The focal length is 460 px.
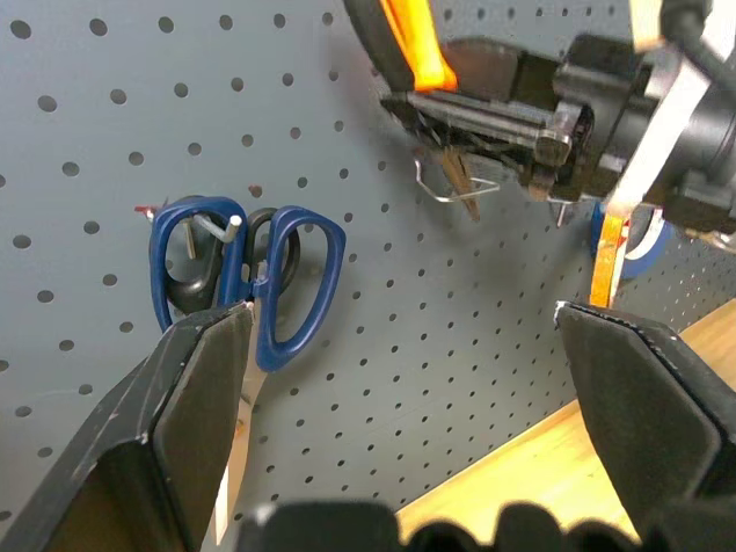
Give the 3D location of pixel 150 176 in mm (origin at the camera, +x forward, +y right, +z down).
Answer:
(195, -94, -43)

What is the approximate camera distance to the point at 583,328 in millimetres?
98

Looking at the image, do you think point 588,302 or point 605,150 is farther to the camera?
point 588,302

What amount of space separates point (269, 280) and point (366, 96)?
10.7cm

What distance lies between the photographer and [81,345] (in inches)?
8.06

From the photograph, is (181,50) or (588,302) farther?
(588,302)

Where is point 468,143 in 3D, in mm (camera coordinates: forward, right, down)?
(222, 49, -65)

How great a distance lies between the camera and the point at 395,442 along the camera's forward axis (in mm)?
338

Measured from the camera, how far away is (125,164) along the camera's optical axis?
0.189 meters

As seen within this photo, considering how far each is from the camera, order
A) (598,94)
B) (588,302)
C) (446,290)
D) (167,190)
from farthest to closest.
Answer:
(588,302) → (446,290) → (167,190) → (598,94)

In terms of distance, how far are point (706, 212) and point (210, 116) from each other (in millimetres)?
203

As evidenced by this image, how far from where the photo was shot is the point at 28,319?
19.1cm

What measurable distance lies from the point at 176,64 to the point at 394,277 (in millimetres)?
161

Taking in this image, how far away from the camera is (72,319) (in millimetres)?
199

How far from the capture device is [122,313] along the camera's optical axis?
20.8 centimetres

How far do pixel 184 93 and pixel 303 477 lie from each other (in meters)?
0.243

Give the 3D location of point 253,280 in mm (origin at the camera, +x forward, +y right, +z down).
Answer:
(206, -52, 2)

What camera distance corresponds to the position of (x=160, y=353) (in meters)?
0.075

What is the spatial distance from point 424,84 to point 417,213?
0.088 meters

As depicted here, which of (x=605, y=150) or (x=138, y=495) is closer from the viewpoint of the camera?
(x=138, y=495)

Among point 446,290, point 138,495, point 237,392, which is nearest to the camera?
point 138,495

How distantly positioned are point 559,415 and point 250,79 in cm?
41.0

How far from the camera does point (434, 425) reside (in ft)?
1.163
